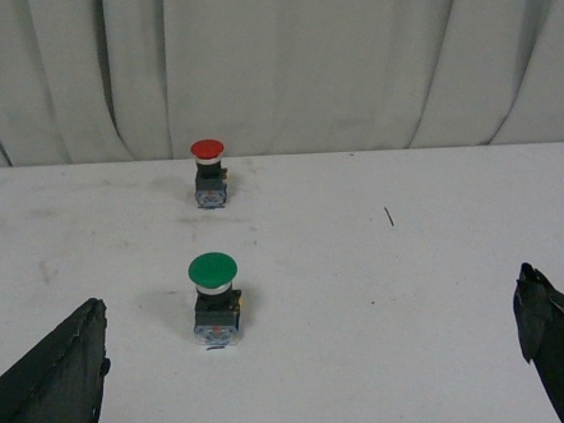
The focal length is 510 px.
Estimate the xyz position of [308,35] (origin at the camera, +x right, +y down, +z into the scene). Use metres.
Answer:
(0.031, -0.211, 0.599)

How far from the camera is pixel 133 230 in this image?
567 mm

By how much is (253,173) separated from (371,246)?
0.20 metres

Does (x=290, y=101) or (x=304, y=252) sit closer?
(x=304, y=252)

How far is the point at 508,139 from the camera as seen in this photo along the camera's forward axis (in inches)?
28.88

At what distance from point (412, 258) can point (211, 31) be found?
34.1 centimetres

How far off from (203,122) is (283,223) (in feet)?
0.62

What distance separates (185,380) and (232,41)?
38.6 centimetres

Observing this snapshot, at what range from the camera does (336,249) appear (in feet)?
1.78

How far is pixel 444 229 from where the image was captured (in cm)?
57.2

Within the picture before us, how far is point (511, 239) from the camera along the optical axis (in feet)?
1.83

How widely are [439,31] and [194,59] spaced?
29.8 cm

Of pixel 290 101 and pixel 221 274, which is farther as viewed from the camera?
pixel 290 101

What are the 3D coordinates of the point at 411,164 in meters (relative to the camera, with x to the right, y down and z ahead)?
(0.174, -0.064, 0.695)

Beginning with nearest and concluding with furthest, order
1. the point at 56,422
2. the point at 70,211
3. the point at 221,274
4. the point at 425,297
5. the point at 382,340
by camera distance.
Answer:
the point at 56,422 → the point at 221,274 → the point at 382,340 → the point at 425,297 → the point at 70,211

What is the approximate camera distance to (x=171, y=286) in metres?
0.49

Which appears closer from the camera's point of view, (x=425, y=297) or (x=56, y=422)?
(x=56, y=422)

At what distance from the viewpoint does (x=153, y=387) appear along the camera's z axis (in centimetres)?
39.4

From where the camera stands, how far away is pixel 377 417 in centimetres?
37.9

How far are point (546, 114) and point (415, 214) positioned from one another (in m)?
0.27

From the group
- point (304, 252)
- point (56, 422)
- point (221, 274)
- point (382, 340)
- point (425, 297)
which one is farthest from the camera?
point (304, 252)

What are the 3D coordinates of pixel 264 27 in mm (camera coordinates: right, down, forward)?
(-21, -217, 588)

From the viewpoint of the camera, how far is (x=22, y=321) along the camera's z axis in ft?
1.47
